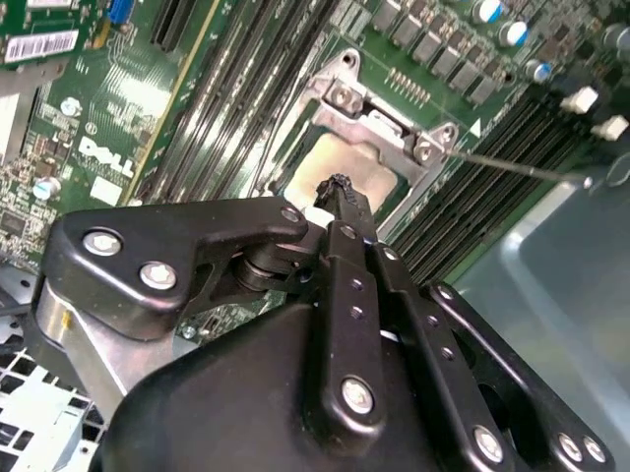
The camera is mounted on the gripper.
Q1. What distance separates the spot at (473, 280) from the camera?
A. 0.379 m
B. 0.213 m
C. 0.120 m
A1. B

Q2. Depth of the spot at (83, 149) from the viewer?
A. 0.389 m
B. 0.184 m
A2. B

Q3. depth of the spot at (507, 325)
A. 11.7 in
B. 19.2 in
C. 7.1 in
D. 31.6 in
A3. C

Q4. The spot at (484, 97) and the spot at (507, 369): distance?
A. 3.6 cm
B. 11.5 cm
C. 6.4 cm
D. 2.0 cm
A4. B

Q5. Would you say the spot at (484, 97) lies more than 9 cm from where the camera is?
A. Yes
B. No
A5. A

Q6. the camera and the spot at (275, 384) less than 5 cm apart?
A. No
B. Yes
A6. A

